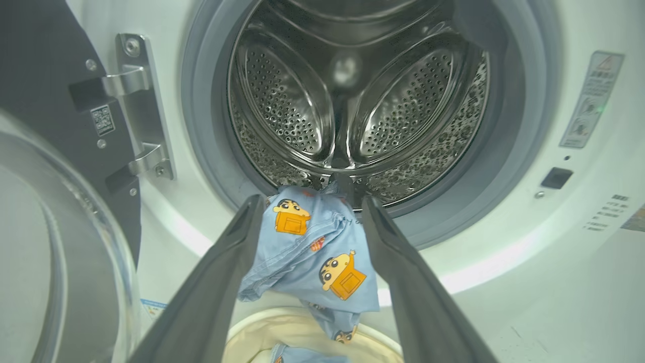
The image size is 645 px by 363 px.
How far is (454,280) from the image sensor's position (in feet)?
1.054

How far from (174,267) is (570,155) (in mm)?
463

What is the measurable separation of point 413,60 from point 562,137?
1.123 ft

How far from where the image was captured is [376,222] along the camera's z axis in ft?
0.304

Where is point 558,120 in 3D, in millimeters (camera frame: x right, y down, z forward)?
(207, -49, 207)

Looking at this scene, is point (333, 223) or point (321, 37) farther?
point (321, 37)

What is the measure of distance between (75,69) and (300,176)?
1.574 feet

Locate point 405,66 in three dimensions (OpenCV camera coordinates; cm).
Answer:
(17.2, -22.3, 49.8)

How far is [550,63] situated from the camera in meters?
0.180

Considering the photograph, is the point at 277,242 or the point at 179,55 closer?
the point at 179,55

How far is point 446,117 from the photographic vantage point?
1.696ft

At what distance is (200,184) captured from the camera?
0.898 ft

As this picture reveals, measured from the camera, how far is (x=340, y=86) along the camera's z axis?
537mm

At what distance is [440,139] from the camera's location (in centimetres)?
53.2

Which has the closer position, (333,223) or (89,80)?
(89,80)

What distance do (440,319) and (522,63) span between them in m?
0.216

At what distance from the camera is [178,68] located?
199mm
